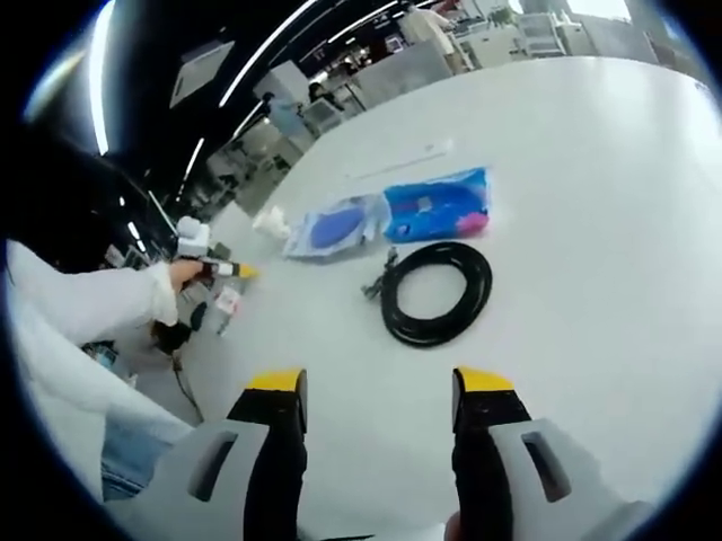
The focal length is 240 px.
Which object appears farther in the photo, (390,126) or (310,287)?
(390,126)

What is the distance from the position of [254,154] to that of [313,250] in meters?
5.16

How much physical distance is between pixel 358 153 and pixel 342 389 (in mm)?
549

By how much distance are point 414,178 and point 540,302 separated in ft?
0.89

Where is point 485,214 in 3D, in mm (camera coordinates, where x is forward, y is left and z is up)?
(220, -112, 49)

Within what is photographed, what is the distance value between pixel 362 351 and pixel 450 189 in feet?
0.66

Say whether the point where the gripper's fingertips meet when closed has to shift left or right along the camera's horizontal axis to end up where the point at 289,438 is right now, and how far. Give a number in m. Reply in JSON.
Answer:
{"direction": "left", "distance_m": 0.039}

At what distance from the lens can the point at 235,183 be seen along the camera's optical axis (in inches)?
174.69

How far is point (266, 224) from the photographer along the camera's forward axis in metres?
0.41

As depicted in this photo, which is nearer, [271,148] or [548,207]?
[548,207]

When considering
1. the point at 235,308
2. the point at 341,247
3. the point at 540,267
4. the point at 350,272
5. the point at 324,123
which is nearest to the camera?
the point at 540,267

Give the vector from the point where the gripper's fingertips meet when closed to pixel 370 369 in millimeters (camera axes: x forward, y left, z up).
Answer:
(81, 15, -44)

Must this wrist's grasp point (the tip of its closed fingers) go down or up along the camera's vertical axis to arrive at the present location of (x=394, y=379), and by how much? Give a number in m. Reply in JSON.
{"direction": "down", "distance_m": 0.045}

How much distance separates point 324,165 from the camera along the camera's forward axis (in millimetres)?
689

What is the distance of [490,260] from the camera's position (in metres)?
0.20

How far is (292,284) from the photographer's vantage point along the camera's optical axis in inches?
14.65

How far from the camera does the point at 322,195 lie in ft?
1.74

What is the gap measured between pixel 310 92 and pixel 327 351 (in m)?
3.40

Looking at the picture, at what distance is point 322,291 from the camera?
317 millimetres

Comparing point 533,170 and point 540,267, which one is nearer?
point 540,267

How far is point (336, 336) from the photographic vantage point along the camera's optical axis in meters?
0.26

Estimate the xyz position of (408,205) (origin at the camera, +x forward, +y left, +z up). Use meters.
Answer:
(0.291, -0.043, 0.072)

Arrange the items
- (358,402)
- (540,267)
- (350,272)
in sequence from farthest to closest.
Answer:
(350,272), (358,402), (540,267)

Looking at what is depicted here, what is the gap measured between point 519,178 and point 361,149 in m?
0.45

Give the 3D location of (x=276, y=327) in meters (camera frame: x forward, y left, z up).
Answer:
(0.330, 0.147, -0.097)

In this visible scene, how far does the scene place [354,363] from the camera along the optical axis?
0.22m

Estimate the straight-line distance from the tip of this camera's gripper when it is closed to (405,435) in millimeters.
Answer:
85
